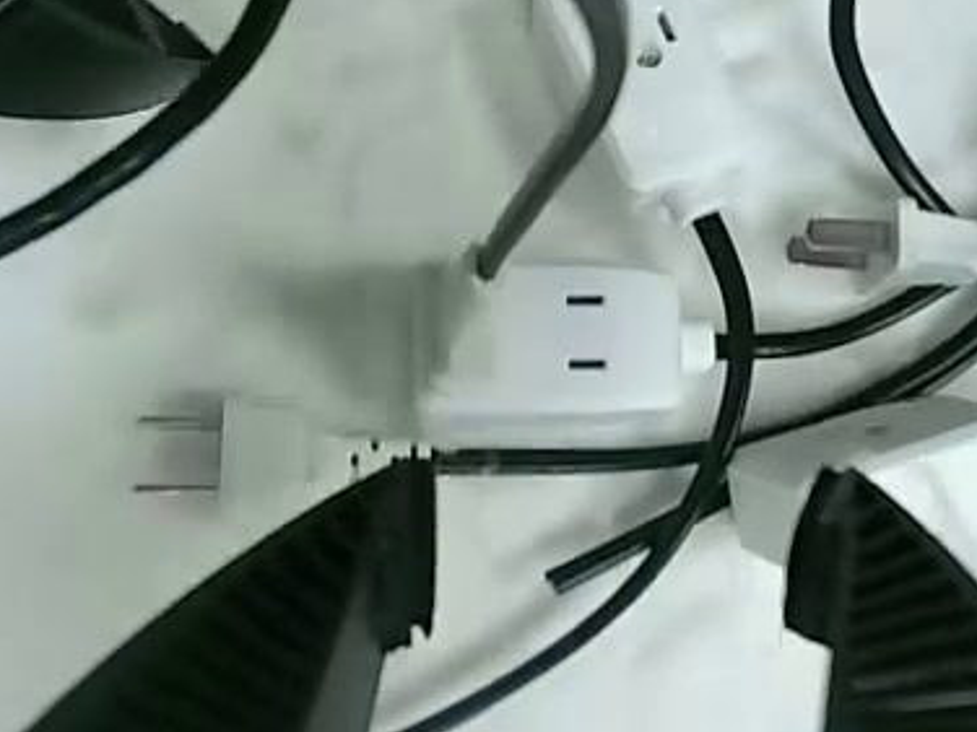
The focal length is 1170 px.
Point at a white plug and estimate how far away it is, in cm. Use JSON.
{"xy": [915, 250], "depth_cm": 21.8}
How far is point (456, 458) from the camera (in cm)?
21.5
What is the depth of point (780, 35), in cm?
24.4
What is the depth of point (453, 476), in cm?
21.7
